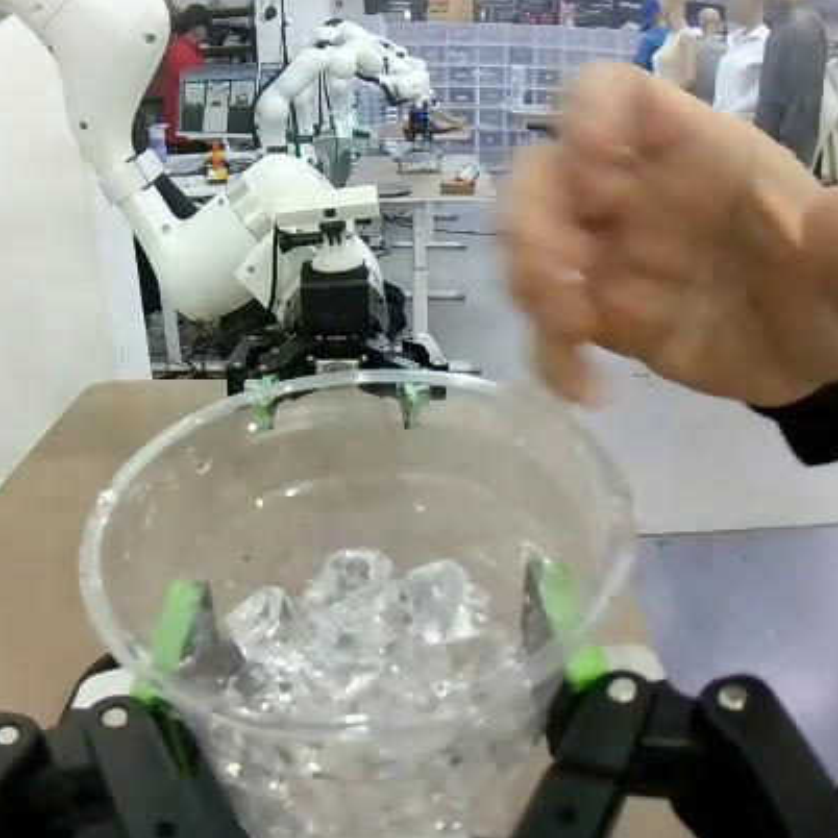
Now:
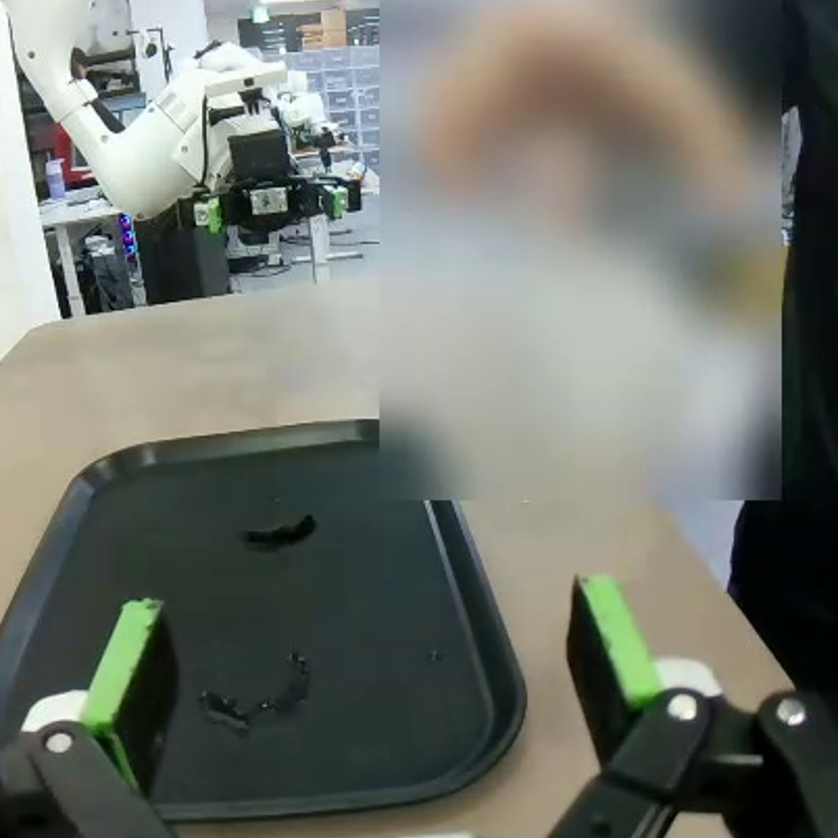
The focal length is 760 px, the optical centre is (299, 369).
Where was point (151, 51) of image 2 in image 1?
[270, 14]
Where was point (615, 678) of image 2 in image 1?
on the gripper
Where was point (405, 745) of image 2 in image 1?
out of view
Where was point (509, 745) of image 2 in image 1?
out of view
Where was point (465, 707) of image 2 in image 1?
out of view
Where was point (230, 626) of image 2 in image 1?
out of view
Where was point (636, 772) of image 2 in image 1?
on the gripper
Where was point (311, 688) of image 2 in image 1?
out of view
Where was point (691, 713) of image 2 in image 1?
on the gripper
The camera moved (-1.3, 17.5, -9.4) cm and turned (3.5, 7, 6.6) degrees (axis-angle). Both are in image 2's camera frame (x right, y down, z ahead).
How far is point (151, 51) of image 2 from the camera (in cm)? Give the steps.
Match in image 1: (270, 14)
Lens distortion: too large to triangulate
Estimated depth ≈ 528.1 cm
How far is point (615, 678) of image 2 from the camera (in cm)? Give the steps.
Match in image 1: it moves with the camera, so can't triangulate
Estimated depth ≈ 10.5 cm
